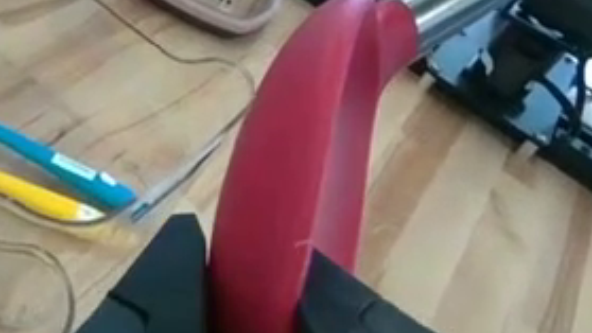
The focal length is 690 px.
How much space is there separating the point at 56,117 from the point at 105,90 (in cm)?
5.1

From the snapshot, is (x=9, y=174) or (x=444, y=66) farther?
(x=444, y=66)

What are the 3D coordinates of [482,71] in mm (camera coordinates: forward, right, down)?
(678, 169, -90)

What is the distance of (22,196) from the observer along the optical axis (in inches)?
14.44

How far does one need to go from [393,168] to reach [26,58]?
295 mm

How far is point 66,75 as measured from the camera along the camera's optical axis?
469mm

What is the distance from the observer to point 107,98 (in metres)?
0.471

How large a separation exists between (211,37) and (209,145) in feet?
0.443

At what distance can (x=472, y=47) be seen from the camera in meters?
0.710

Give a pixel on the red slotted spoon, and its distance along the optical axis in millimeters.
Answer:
(300, 215), 84 millimeters

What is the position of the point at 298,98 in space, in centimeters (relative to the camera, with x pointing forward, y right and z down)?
(9.5, 0.0, -0.9)

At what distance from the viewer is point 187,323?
0.225 feet

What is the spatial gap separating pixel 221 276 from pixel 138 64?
45.3cm

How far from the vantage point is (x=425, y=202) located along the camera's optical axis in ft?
1.820

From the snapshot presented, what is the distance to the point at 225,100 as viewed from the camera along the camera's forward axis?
20.87 inches

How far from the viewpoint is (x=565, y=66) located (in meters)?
0.685

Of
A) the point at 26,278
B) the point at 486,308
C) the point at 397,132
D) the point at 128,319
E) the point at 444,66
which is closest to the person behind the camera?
the point at 128,319

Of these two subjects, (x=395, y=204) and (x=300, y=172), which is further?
(x=395, y=204)
